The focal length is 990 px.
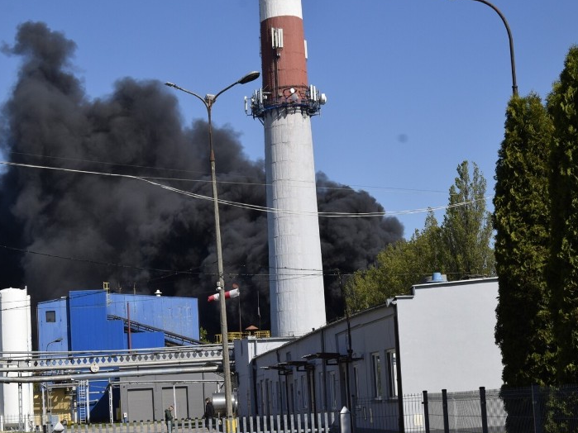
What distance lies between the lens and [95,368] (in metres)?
57.6

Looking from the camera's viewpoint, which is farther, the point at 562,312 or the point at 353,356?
the point at 353,356

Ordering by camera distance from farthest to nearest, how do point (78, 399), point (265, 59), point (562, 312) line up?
point (78, 399) → point (265, 59) → point (562, 312)

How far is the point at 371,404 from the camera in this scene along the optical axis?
32.1 m

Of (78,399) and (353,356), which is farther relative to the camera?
(78,399)

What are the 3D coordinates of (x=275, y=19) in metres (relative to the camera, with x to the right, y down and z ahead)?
(-0.73, -10.85, 54.54)

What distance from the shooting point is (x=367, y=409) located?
3221 centimetres

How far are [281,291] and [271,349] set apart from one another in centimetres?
438

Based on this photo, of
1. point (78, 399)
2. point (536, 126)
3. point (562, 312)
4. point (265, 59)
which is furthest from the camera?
point (78, 399)

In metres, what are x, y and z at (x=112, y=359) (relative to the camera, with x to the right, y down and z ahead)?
(-11.82, 9.53, 66.26)

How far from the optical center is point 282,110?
55.2m

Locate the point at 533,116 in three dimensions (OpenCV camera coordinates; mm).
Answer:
(4428, -1818, 17984)

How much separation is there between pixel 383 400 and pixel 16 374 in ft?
135

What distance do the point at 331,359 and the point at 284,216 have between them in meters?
19.1

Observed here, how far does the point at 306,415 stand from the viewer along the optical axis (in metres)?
23.1

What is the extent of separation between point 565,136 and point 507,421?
4.29 m

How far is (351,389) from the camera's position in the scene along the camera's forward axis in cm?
3455

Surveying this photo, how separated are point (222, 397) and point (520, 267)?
36.7 metres

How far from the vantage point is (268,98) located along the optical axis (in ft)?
181

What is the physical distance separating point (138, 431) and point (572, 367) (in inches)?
658

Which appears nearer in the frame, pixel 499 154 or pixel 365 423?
pixel 499 154

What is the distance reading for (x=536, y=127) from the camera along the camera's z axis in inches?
704

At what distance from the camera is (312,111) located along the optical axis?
56.0m
